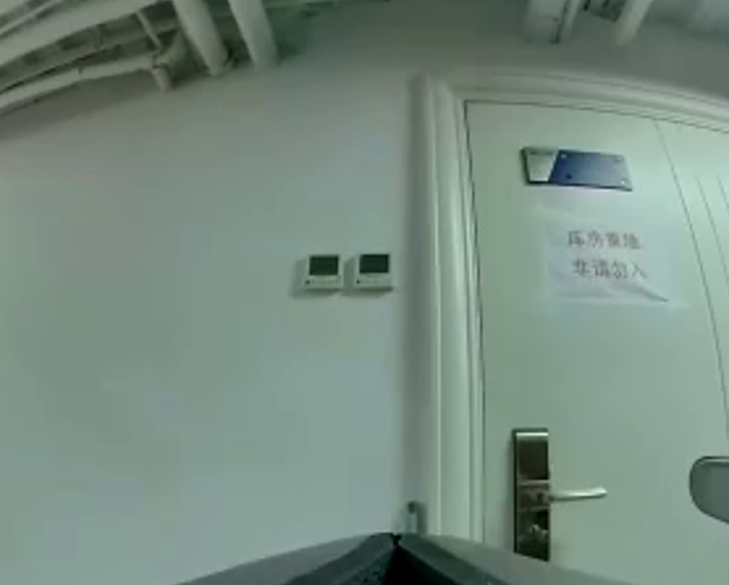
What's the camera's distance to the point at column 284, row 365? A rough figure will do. Approximately 86 centimetres.
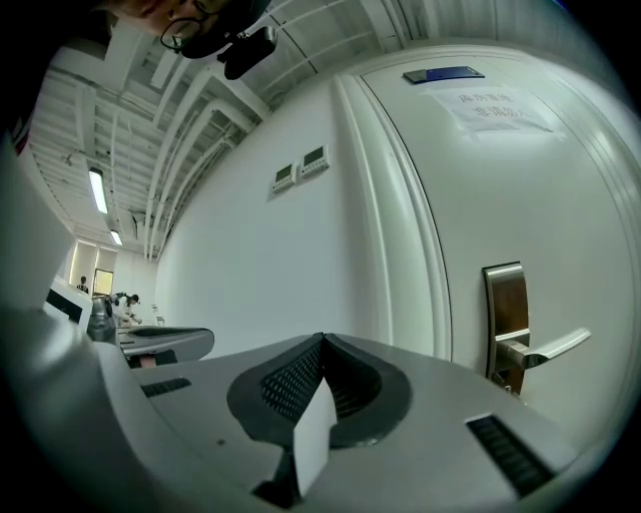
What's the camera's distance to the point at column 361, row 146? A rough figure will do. Approximately 29 centimetres.
